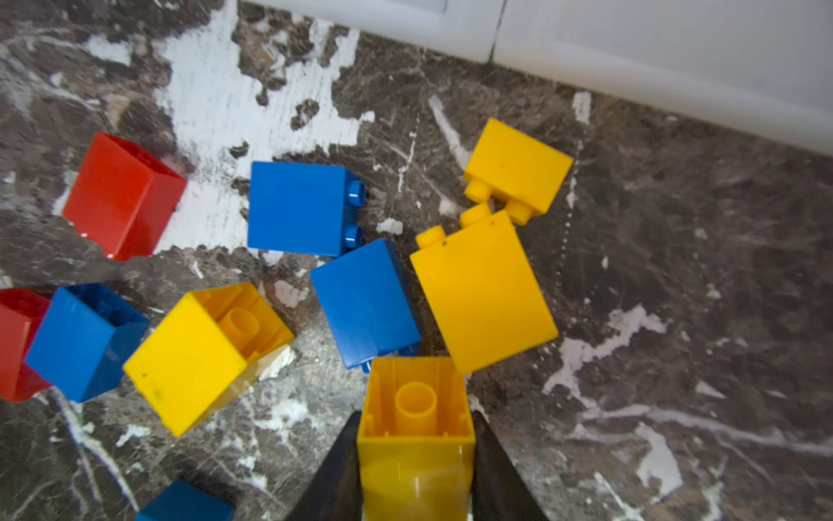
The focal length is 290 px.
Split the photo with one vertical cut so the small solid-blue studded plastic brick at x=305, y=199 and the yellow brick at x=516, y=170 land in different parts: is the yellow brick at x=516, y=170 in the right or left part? right
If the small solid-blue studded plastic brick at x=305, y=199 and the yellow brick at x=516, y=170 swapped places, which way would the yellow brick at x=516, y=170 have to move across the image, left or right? left
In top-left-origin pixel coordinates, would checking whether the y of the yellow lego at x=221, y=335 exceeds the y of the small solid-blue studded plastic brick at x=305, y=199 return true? yes
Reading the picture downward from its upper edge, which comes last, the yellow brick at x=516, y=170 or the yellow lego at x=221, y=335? the yellow lego
